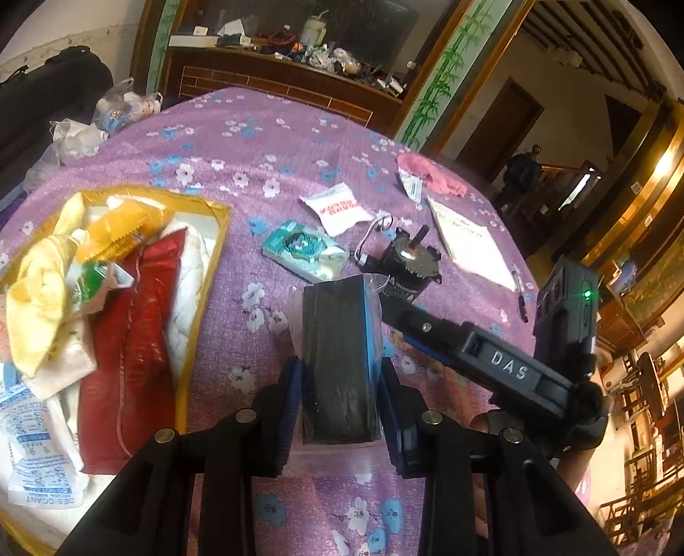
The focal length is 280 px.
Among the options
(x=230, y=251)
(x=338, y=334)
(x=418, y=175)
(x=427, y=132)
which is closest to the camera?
(x=338, y=334)

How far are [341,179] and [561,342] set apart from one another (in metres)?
0.39

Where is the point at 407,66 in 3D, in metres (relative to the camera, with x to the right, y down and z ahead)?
(0.329, -1.057, 1.041)

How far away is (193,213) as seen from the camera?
22.3 centimetres

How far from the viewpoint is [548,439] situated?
0.10 metres

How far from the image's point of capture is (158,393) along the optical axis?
0.10 m

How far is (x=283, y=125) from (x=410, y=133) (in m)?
1.05

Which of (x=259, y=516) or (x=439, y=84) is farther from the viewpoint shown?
(x=439, y=84)

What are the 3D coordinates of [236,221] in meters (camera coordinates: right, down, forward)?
(-0.111, -0.061, 0.274)

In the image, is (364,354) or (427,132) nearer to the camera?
(364,354)

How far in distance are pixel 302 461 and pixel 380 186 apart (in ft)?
1.52

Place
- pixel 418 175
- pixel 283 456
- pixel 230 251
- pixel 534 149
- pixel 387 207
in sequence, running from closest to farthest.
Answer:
1. pixel 283 456
2. pixel 230 251
3. pixel 387 207
4. pixel 418 175
5. pixel 534 149

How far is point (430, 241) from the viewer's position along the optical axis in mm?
413

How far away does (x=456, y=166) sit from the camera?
12.728 ft

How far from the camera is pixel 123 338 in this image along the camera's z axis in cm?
11.7

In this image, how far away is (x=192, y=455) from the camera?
0.06m

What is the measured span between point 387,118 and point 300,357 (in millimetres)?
1322

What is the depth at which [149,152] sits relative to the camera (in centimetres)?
29.1

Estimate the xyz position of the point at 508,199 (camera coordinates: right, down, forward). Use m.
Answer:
(2.029, -0.976, 2.824)

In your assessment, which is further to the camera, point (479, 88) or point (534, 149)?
point (534, 149)

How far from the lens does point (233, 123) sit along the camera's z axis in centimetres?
45.1

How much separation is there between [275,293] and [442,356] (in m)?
0.15

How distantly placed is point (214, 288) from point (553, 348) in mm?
259
